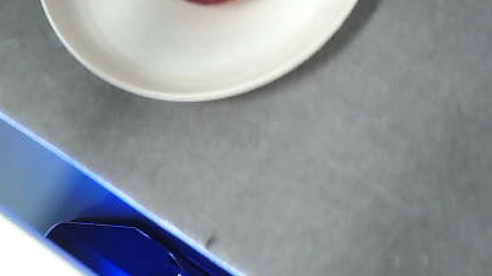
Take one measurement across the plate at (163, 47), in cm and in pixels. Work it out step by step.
True span: about 18.4 cm
Opposite edges: (44, 8), (351, 8)
Apparent span = 351 - 44 = 307 px
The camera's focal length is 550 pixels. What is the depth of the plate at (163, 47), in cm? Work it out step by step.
Distance from the camera = focal length * true span / apparent span = 550 * 18.4 / 307 = 33.0 cm
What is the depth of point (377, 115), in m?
0.316
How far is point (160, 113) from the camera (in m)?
0.341
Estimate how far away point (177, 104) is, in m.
0.340
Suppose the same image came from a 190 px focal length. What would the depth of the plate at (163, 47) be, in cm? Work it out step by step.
Distance from the camera = focal length * true span / apparent span = 190 * 18.4 / 307 = 11.4 cm
